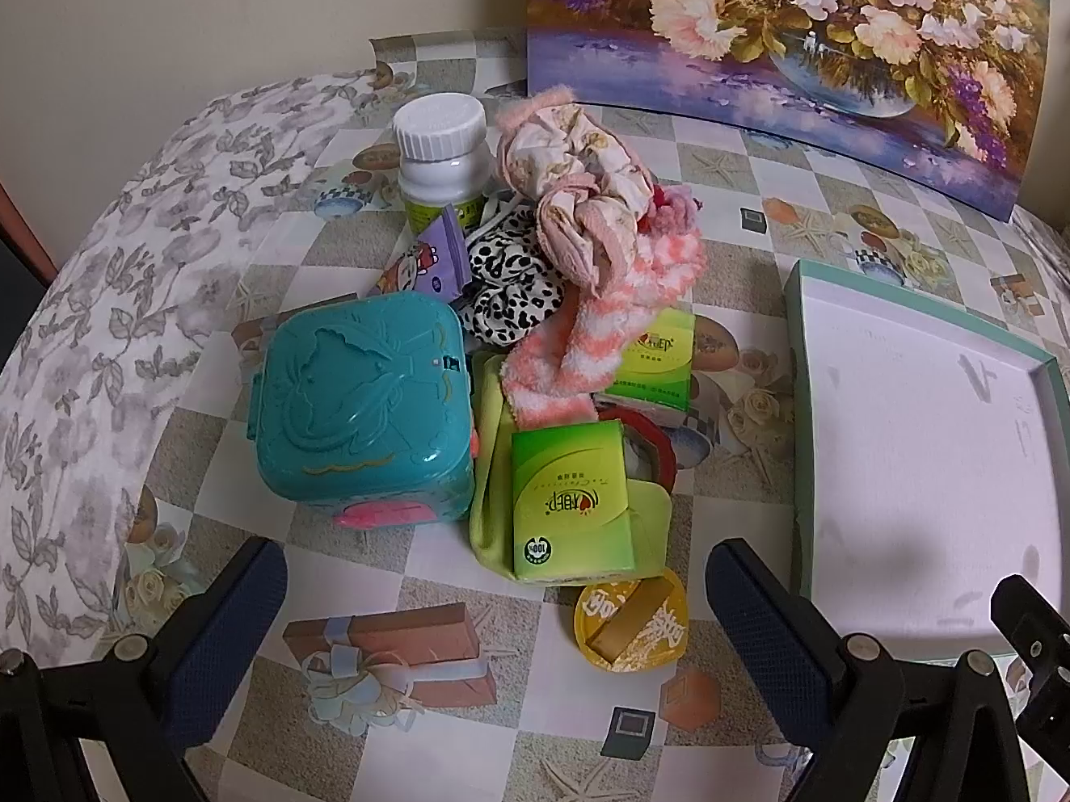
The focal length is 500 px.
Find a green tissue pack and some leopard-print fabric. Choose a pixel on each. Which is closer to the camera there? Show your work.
Green tissue pack: at (569, 473), depth ≈ 19.7 cm
Leopard-print fabric: at (520, 291), depth ≈ 22.2 cm
Compare the depths: 19.7 < 22.2
Closer: green tissue pack
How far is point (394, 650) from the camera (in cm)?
20.6
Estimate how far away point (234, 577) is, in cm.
8.4
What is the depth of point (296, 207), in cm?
36.7
